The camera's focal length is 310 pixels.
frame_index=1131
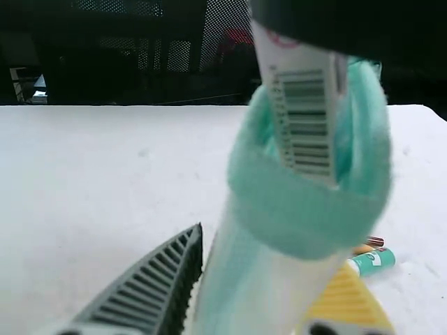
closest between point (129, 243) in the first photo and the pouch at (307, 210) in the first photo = the pouch at (307, 210) in the first photo
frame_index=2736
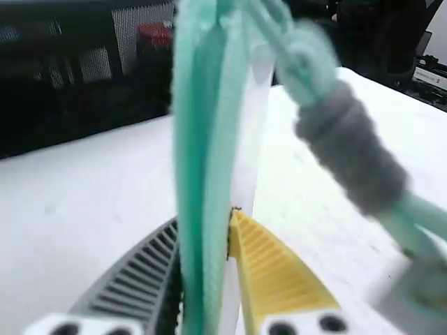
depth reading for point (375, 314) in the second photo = 29.1 centimetres
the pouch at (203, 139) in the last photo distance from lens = 9.9 centimetres
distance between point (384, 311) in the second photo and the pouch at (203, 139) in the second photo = 28.7 centimetres
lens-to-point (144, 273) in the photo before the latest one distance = 9.6 centimetres
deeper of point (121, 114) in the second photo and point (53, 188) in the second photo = point (121, 114) in the second photo
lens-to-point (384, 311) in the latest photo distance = 29.4 centimetres
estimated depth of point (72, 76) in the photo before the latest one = 62.4 centimetres
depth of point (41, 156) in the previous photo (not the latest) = 38.4 centimetres
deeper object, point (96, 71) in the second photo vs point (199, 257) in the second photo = point (96, 71) in the second photo
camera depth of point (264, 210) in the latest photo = 39.9 centimetres
